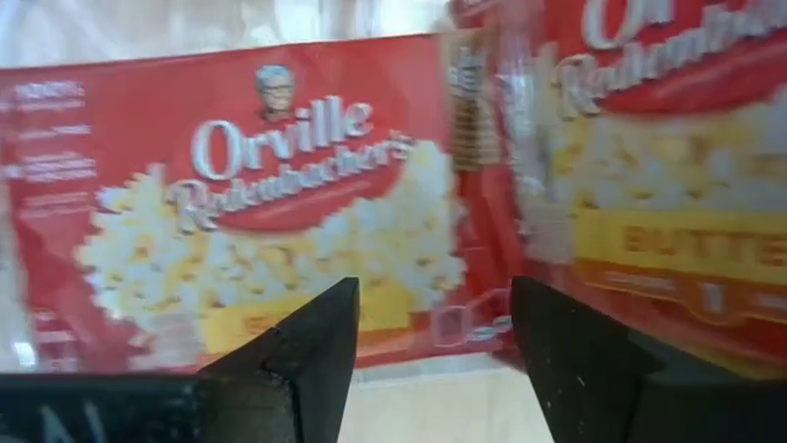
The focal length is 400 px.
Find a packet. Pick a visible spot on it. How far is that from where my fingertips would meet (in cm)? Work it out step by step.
Where the fingertips would meet: pixel (433, 291), depth ~ 10.9 cm
Packet: pixel (230, 177), depth ~ 11.7 cm
Forward = object depth - fingertip depth = 11.7 - 10.9 = 0.8 cm
Right of the fingertips ~ -5.9 cm
Down from the fingertips ~ -3.2 cm
Total distance = sqrt(forward**2 + right**2 + down**2) = sqrt(0.8**2 + (-5.9)**2 + (-3.2)**2) = 6.8 cm
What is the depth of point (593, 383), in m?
0.07
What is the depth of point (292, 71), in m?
0.12
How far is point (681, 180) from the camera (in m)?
0.08
